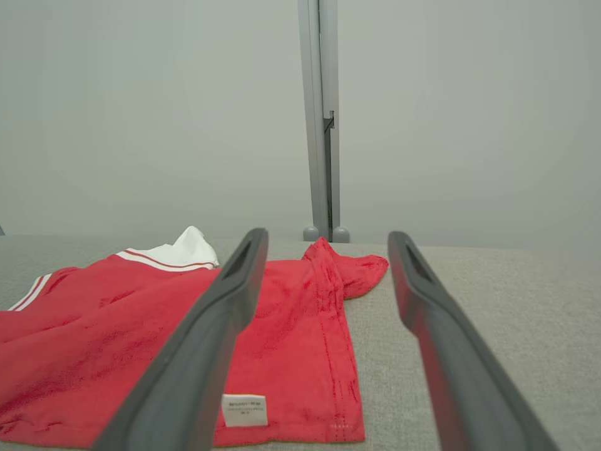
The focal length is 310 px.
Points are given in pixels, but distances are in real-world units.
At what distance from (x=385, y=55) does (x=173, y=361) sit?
0.598 metres

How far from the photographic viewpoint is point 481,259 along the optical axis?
356 mm

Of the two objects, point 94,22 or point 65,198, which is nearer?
point 94,22

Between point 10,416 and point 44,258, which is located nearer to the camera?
point 10,416

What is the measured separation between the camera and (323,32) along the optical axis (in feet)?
1.782

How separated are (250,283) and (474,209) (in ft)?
2.126

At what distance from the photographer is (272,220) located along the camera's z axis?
29.07 inches

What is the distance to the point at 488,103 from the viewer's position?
0.522m

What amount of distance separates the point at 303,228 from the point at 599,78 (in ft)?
2.073

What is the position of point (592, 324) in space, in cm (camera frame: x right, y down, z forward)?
(26.1, 9.0, 24.4)

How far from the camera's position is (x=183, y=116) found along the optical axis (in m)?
0.673

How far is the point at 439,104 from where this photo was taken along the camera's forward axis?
1.783 feet

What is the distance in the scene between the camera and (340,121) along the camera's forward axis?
1.972 ft

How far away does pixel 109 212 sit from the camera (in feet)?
2.741

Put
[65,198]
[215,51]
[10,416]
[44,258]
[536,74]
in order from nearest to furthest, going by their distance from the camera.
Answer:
1. [10,416]
2. [44,258]
3. [536,74]
4. [215,51]
5. [65,198]

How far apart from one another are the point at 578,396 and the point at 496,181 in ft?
1.589

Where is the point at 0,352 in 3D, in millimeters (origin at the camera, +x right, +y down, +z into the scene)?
(-213, 90, 228)

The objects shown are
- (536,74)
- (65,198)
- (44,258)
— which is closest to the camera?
(44,258)

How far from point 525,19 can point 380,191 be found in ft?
1.256

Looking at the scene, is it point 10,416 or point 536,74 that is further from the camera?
point 536,74

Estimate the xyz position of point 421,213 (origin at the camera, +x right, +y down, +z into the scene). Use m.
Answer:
(0.262, -0.027, 0.646)

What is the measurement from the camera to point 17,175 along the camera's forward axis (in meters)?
0.848

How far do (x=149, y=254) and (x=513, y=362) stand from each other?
0.399m
